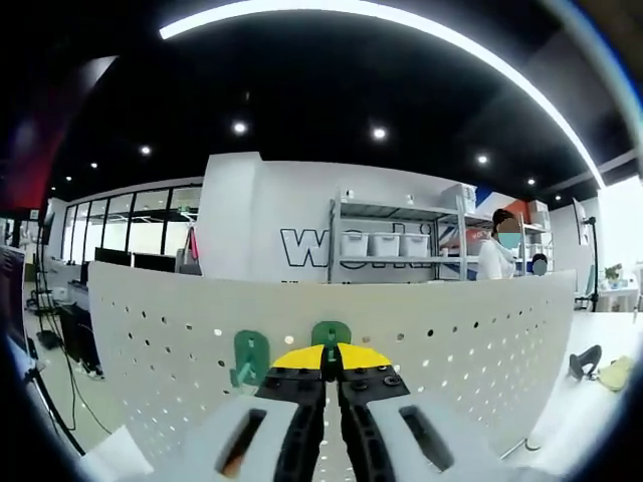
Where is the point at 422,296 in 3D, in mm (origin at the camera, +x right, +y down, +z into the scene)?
(69, 37, 139)

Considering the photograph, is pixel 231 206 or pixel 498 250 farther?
pixel 231 206

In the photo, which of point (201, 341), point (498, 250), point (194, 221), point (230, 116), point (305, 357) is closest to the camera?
point (305, 357)

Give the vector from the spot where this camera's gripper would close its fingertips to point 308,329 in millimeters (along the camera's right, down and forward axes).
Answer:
(-9, 5, 7)

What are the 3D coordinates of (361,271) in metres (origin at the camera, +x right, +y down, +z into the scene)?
(0.421, 0.316, 2.583)

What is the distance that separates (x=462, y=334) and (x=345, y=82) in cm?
250.2

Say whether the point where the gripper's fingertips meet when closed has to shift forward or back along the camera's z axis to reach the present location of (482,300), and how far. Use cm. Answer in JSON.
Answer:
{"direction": "forward", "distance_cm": 1.9}

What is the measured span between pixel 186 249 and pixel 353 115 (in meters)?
2.56

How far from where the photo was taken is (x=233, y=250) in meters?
2.28

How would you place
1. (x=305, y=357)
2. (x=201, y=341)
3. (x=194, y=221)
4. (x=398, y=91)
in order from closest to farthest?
(x=305, y=357)
(x=201, y=341)
(x=398, y=91)
(x=194, y=221)

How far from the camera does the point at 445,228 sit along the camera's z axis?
2.77 meters

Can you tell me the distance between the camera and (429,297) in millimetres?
140

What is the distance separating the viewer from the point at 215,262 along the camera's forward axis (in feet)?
7.32

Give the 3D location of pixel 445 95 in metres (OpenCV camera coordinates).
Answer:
(1.382, -1.748, 1.722)

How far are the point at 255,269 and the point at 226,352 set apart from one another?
99.58 inches

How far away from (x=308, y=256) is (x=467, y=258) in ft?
6.43

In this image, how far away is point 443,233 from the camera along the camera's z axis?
2.77 meters

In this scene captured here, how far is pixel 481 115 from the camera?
1818mm

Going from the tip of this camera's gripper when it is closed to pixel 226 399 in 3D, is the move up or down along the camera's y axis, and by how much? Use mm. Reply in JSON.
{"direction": "down", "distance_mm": 70}

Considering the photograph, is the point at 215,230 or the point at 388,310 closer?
the point at 388,310

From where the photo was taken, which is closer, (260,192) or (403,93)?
(403,93)

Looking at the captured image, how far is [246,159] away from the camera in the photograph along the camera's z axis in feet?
7.91

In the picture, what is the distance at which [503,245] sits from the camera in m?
1.13

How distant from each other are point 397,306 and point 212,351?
0.450 ft

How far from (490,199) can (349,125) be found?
289.9 cm

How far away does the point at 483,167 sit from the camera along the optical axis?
9.080 ft

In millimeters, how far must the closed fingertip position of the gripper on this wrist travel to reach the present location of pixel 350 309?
22
